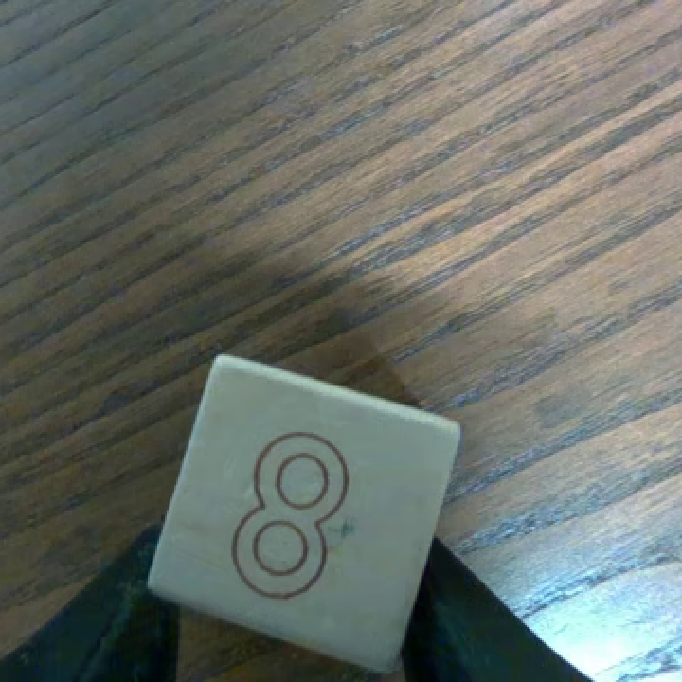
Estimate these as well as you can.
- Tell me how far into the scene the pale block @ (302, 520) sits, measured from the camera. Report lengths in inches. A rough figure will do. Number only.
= 3
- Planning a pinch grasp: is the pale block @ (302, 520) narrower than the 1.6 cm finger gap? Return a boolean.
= False
